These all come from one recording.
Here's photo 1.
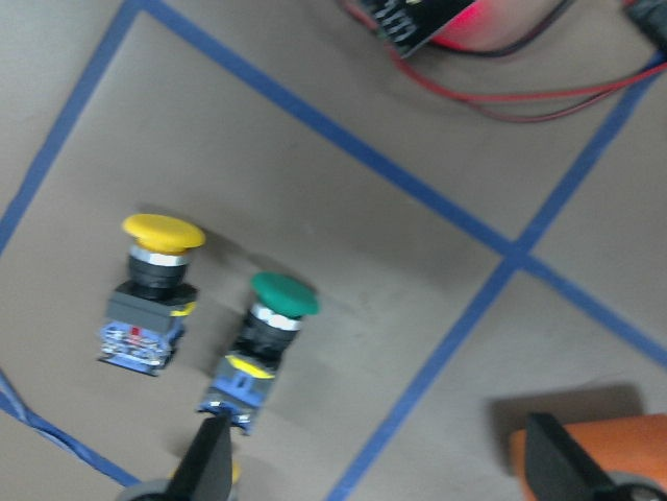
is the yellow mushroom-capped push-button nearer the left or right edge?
left
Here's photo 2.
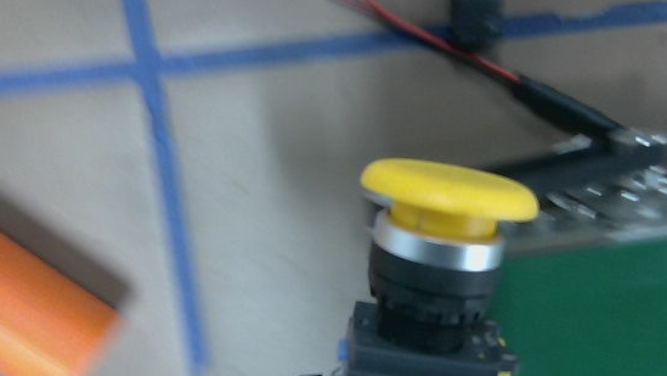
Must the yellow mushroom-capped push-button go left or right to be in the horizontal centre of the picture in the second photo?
left
